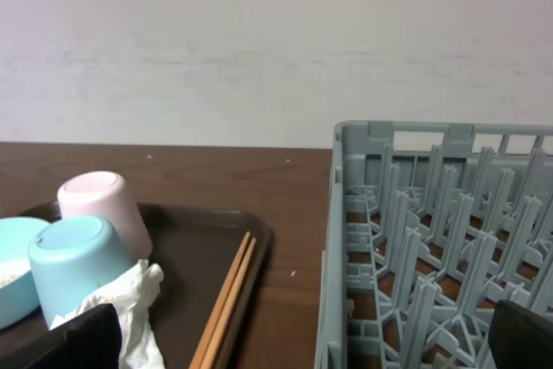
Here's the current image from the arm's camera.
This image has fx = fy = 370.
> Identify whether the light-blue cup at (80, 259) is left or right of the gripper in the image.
left
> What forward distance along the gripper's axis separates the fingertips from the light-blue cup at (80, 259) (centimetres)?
13.3 centimetres
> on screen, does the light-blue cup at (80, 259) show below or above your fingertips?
above
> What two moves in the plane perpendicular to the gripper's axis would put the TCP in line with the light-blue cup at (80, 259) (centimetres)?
left: 15.3 centimetres and down: 6.7 centimetres
